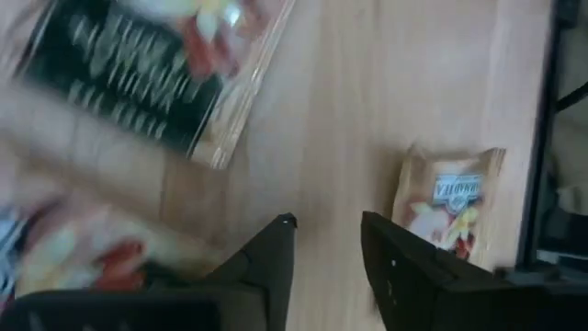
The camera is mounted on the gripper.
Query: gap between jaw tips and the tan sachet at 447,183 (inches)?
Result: Close to 2.2 inches.
